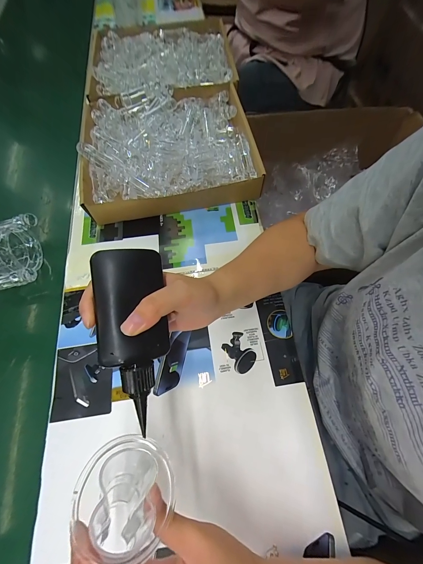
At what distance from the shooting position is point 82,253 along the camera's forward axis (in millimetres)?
417

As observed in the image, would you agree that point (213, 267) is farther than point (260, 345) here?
Yes

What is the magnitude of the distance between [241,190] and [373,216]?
8.80 inches

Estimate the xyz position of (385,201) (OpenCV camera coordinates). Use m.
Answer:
(0.169, -0.079, 0.240)

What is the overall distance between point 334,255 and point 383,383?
0.16m

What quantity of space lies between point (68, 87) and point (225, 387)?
126.4 centimetres

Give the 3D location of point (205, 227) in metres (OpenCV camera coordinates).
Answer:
(-0.011, -0.095, 0.434)

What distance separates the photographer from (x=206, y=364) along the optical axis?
340mm

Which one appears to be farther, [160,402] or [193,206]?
[193,206]

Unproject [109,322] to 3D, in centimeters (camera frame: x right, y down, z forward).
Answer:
(-7.7, 3.1, 18.7)

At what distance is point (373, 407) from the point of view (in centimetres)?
27.1

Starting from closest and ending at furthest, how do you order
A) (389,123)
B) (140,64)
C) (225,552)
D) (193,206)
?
(225,552), (193,206), (140,64), (389,123)

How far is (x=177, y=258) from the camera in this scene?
1.342 feet

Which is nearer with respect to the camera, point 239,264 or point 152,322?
point 152,322

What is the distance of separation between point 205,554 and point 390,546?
0.41m

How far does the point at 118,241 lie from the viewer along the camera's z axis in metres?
0.42

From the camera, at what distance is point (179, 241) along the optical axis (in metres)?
0.42

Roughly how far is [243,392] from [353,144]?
0.80 m

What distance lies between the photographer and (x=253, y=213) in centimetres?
44.1

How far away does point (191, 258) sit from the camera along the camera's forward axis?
0.41m

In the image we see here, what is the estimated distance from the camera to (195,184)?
1.366 feet

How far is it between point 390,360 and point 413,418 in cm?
5.3

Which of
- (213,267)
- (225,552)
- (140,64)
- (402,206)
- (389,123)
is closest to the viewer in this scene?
(225,552)
